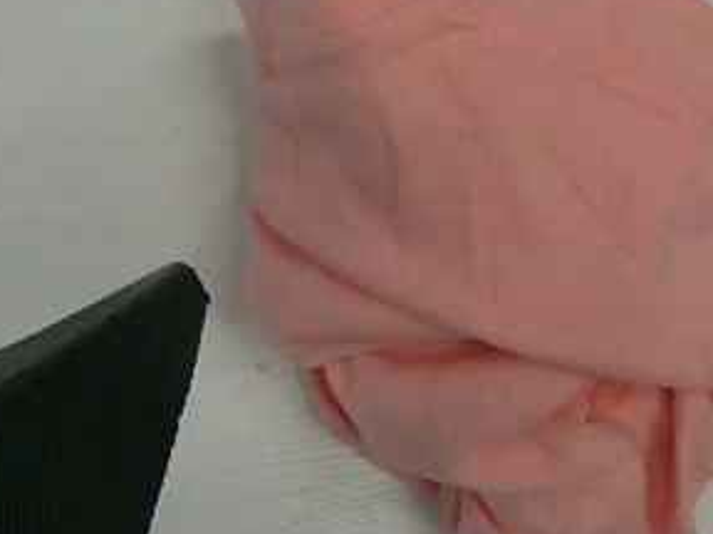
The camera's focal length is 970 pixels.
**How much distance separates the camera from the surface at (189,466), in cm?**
34.2 centimetres

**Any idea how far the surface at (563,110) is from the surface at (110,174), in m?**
0.157 metres

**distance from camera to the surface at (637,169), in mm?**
270 millimetres

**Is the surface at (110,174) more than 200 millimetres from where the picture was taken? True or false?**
true

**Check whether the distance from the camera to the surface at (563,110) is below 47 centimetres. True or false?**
true

